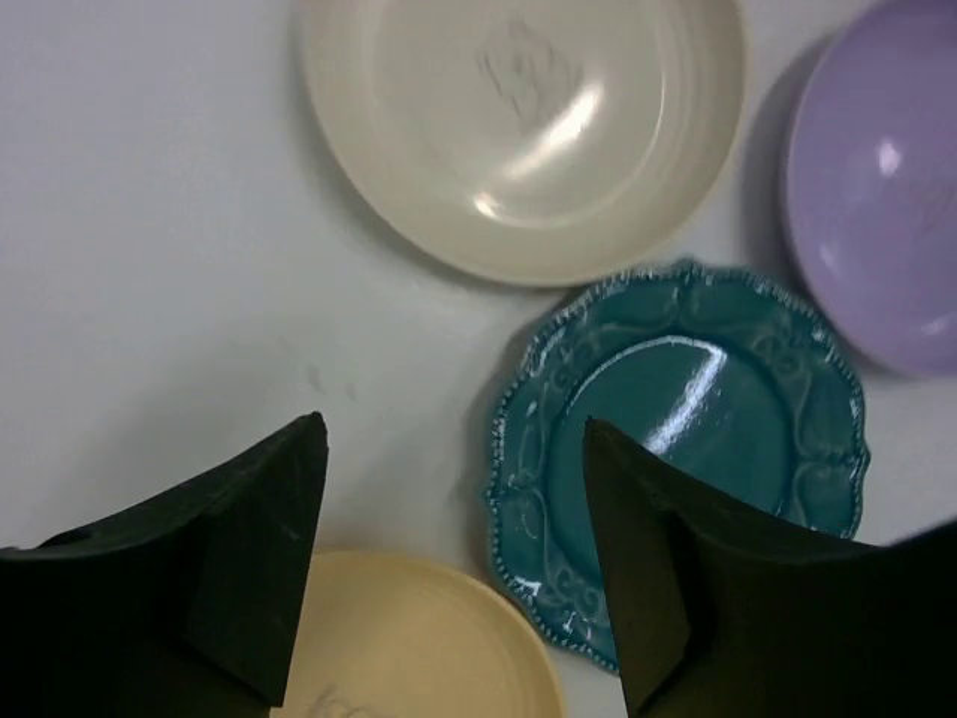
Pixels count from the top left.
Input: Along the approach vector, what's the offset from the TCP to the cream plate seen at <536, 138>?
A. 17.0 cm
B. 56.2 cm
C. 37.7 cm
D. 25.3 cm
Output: A. 17.0 cm
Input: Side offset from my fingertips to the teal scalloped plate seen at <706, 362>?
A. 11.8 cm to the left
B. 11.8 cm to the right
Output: B. 11.8 cm to the right
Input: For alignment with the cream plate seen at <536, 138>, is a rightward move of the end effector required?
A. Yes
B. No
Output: A. Yes
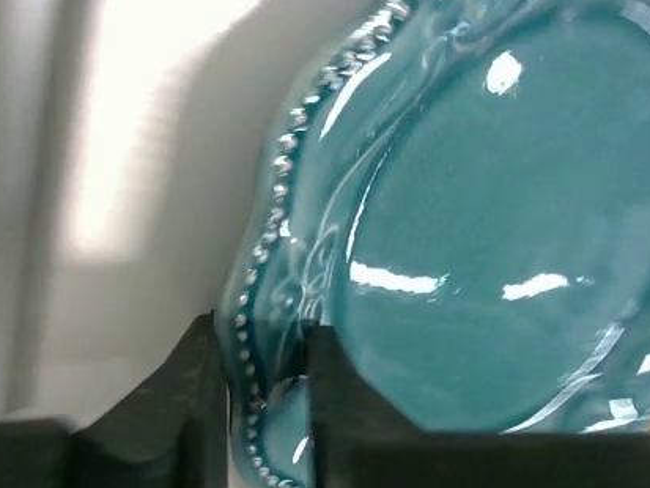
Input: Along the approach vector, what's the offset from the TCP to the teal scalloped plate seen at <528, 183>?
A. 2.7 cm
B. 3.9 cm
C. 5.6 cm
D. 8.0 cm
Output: B. 3.9 cm
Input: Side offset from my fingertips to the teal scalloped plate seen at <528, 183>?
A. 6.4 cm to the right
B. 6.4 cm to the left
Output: A. 6.4 cm to the right
